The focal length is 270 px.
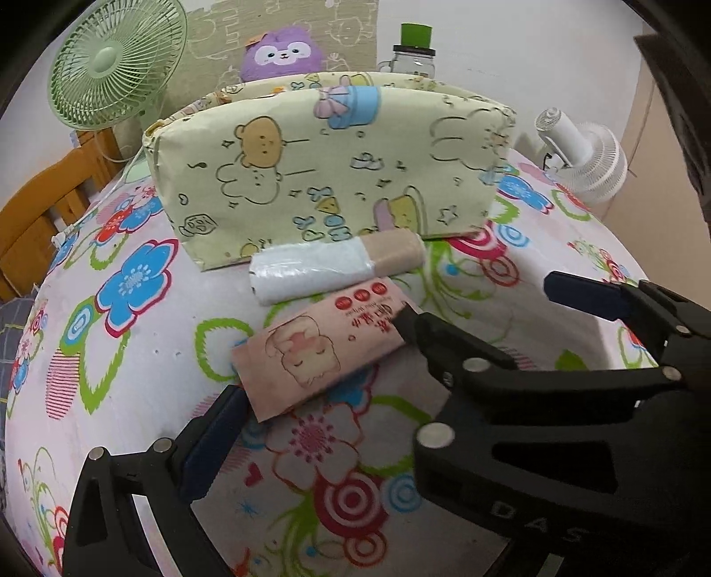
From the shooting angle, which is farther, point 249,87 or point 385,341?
point 249,87

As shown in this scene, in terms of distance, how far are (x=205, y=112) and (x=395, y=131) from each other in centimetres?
8.6

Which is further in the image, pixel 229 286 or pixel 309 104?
pixel 229 286

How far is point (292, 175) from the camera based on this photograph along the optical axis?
114mm

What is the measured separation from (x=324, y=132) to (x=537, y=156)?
903 mm

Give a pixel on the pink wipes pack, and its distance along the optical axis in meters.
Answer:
(320, 350), 0.119 meters

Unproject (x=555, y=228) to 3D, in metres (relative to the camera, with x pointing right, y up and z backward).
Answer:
(0.187, 0.078, -0.201)

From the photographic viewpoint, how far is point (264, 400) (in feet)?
0.348

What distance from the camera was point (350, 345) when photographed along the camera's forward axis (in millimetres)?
121

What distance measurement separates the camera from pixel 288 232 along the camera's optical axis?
14.4 centimetres

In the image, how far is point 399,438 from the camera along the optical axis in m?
0.105

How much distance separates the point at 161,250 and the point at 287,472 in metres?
0.191

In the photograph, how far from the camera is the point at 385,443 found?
104mm

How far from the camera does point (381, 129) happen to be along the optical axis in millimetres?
104

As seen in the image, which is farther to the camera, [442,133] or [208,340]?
[208,340]

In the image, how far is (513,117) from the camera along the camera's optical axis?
0.341 ft

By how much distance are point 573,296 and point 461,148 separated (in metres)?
0.103

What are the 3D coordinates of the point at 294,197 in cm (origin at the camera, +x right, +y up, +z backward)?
(-3.2, 5.6, -12.5)
